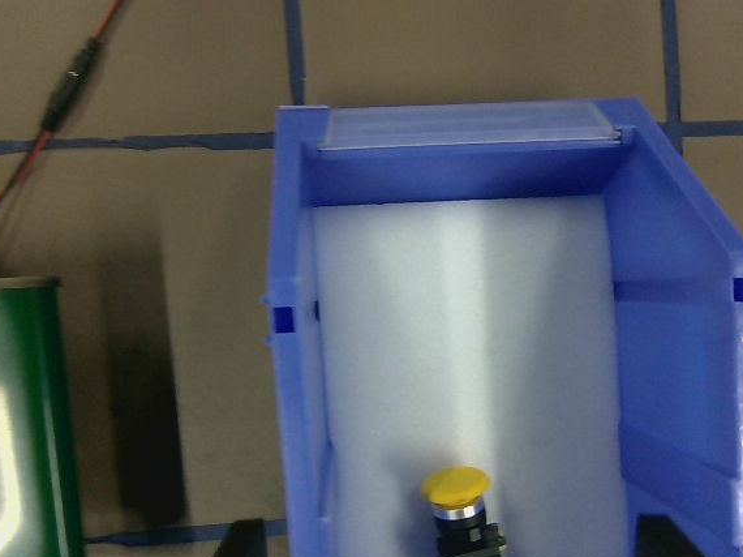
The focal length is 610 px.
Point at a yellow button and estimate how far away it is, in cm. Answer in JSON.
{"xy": [454, 488], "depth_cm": 32.9}
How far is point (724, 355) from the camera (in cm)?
26.2
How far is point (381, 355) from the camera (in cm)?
34.9
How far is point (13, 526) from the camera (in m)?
0.29
